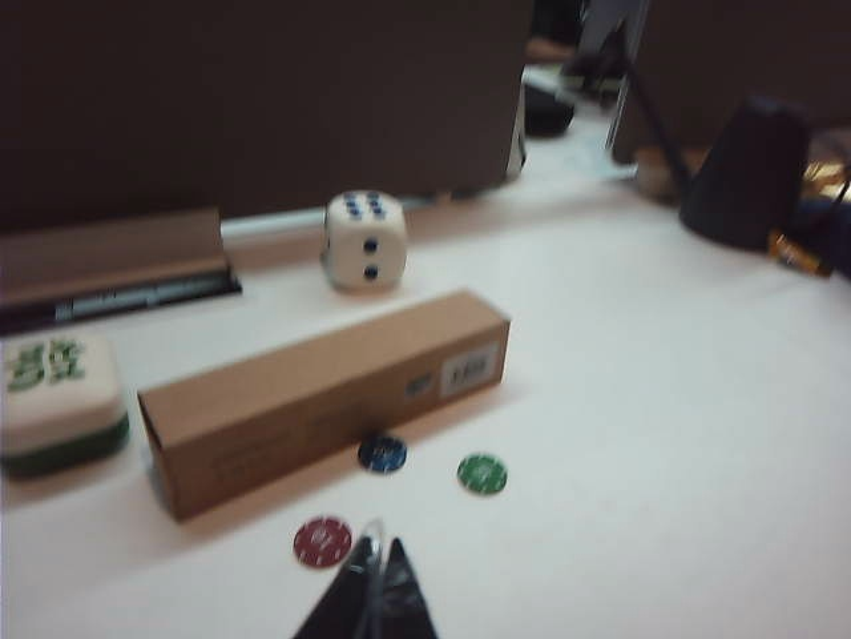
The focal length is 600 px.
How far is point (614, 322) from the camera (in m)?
0.655
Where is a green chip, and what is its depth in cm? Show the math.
Pixel: (483, 473)
Edges: (458, 469), (506, 477)
Apparent size = sqrt((506 - 458)^2 + (477 - 469)^2) = 49 px
Physical size ≈ 3.8 cm
Depth = focal length * physical size / apparent size = 600 * 3.8 / 49 = 46.5 cm
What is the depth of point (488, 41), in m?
0.762
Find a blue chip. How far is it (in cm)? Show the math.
Pixel: (382, 453)
Edges: (358, 454), (406, 454)
Apparent size = 406 - 358 = 48 px
Physical size ≈ 3.7 cm
Depth = focal length * physical size / apparent size = 600 * 3.7 / 48 = 46.2 cm
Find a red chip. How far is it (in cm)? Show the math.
Pixel: (323, 539)
Edges: (294, 542), (351, 542)
Apparent size = 351 - 294 = 57 px
Physical size ≈ 3.8 cm
Depth = focal length * physical size / apparent size = 600 * 3.8 / 57 = 40.0 cm
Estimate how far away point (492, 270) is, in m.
0.731
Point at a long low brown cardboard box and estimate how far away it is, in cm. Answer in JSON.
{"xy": [234, 426], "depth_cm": 40.3}
